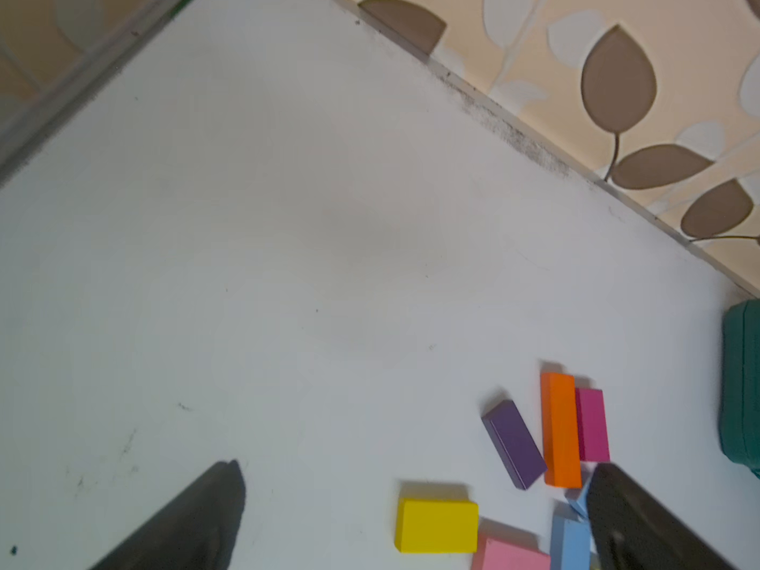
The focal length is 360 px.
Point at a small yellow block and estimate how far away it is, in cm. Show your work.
Pixel: (436, 525)
Opposite edges: (396, 525), (478, 527)
Apparent size = √((478 − 396)² + (527 − 525)²) = 82 px
Physical size ≈ 6.2 cm
Depth = focal length × physical size ÷ apparent size = 360 × 6.2 ÷ 82 = 27.2 cm
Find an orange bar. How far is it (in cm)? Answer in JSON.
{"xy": [558, 384], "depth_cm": 32.8}
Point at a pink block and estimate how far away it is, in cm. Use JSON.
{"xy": [508, 568], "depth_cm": 26.8}
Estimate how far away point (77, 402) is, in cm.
22.1
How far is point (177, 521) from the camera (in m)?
0.07
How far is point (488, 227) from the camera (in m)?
0.37
